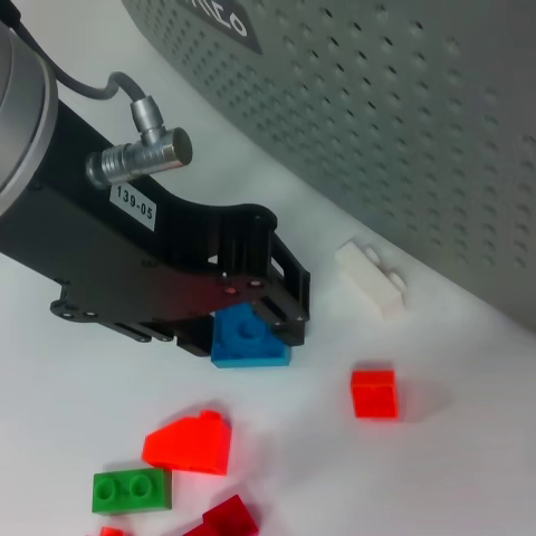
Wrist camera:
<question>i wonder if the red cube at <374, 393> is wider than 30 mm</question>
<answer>No</answer>
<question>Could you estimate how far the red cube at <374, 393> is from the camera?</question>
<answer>Approximately 10.0 in.</answer>
